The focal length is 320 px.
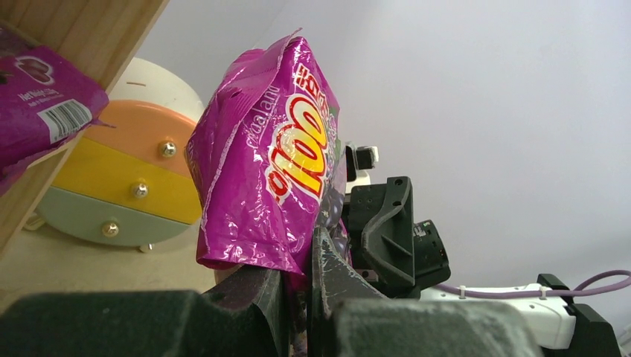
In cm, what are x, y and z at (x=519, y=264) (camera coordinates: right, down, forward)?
(41.1, 17.1, 65.4)

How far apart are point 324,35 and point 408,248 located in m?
0.633

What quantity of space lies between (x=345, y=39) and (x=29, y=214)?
654mm

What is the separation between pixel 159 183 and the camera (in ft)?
1.460

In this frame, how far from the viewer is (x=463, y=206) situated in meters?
0.677

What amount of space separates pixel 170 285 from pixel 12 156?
389 mm

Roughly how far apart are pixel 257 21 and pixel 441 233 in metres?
0.641

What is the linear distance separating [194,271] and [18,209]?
11.95 inches

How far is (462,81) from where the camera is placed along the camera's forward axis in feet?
2.177

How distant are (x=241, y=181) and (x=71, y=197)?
0.417m

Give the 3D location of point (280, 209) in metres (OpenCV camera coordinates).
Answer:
(-0.014, 0.009, 0.109)

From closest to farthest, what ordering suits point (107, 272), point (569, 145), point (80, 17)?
point (80, 17) < point (107, 272) < point (569, 145)

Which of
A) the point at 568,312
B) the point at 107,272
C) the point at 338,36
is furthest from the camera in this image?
the point at 338,36

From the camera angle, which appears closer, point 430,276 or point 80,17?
point 80,17

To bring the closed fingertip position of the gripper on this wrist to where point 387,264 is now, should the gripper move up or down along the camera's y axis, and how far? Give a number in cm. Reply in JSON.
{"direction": "down", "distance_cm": 3.5}

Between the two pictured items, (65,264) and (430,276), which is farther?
(65,264)

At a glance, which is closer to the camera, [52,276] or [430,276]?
[430,276]

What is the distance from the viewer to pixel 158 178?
17.32 inches

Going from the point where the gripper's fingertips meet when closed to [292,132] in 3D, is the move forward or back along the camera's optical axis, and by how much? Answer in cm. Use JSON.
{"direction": "back", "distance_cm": 2.5}

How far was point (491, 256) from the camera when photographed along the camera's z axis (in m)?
0.668

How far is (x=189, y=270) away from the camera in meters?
0.574

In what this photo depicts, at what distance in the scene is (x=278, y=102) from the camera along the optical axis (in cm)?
12.4

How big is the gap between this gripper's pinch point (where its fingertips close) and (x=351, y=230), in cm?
15.2

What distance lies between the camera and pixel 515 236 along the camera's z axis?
0.653 m

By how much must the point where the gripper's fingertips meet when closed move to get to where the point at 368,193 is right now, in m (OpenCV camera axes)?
(0.055, -0.013, 0.165)

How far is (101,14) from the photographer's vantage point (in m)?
0.262

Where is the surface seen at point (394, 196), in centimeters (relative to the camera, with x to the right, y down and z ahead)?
(6.5, 1.3, 28.0)
